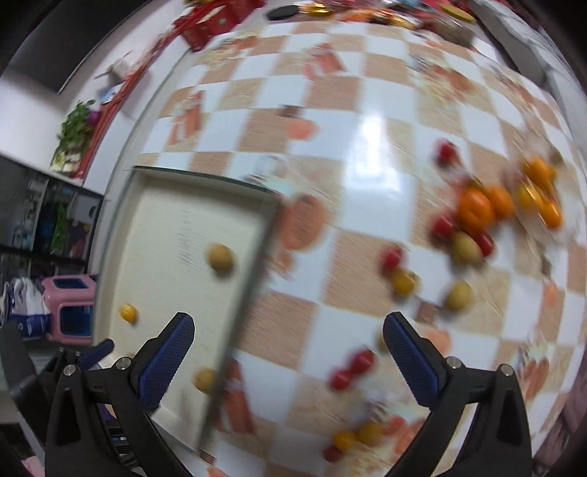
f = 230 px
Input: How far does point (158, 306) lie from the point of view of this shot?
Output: 21.9 centimeters
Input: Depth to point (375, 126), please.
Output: 19.1 centimeters
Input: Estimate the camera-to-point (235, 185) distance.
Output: 18.8 centimeters
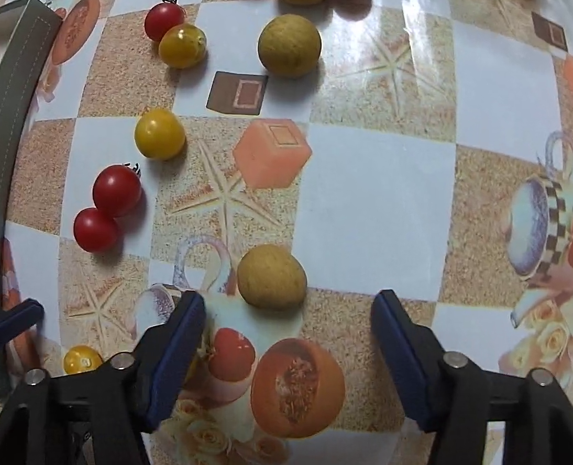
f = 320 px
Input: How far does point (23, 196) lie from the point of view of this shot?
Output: 14.9 centimeters
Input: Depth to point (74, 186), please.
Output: 14.1 centimeters
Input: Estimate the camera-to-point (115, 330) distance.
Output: 14.0 centimeters
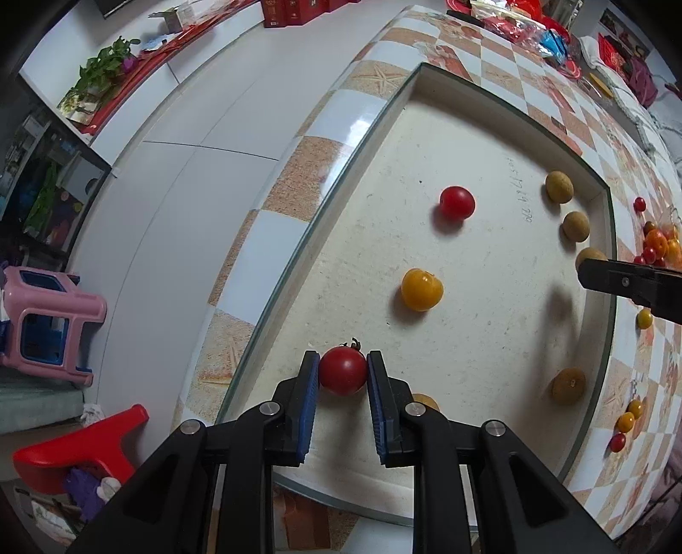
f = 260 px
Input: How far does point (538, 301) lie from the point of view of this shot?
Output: 14.1 centimeters
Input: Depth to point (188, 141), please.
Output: 82.6 centimeters
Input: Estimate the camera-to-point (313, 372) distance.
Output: 10.0 centimeters
